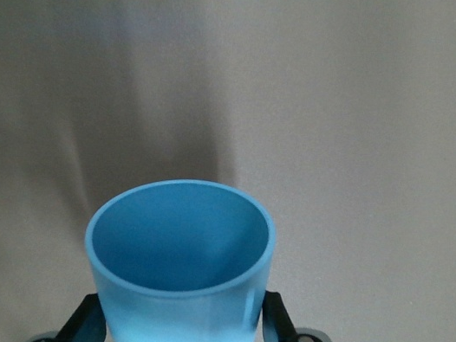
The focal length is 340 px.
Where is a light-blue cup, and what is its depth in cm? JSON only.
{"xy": [179, 250], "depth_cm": 17.9}
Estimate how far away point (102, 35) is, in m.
0.18
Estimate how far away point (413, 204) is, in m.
0.22
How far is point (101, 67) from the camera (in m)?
0.18
